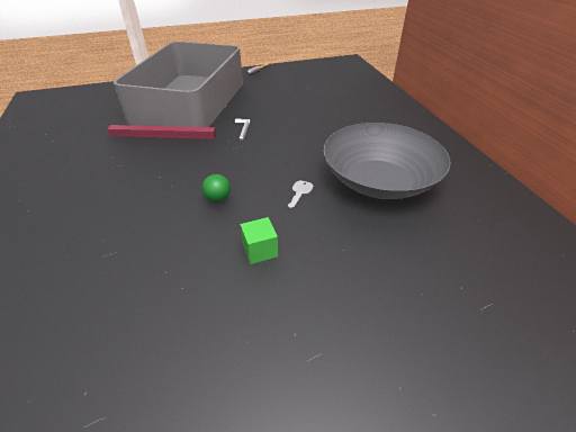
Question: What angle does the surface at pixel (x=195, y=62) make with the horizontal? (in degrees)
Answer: ~90 deg

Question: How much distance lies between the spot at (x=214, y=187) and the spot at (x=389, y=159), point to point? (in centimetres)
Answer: ~25.1 centimetres

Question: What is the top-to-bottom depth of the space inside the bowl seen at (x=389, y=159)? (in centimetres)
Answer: ~4.0 centimetres

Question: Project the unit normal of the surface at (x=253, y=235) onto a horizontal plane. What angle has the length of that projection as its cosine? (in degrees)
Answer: ~89 deg

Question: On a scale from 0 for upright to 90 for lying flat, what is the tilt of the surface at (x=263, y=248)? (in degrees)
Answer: ~0 deg

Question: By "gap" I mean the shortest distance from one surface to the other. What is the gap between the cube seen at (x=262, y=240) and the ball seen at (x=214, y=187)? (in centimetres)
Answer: ~7.0 centimetres

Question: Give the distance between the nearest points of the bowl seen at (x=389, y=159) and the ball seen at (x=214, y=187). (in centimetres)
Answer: ~12.3 centimetres

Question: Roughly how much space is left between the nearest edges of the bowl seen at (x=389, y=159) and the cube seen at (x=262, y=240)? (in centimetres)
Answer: ~10.2 centimetres

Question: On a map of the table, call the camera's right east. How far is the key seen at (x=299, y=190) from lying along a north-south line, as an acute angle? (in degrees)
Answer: ~23 deg

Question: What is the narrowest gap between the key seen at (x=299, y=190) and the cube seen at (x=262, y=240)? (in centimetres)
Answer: ~5.4 centimetres

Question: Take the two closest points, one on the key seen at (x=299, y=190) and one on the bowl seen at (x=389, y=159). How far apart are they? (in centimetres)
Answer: ~3.3 centimetres

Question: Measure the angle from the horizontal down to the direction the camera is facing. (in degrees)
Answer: ~43 deg

